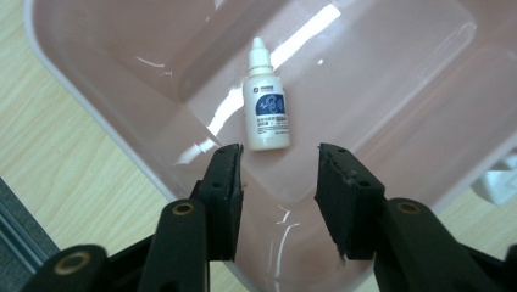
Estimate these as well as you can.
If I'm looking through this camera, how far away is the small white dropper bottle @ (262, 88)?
Its depth is about 18.4 cm.
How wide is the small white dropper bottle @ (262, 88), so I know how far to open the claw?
roughly 2.8 cm
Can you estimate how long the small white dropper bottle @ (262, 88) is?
Somewhere around 8.3 cm.
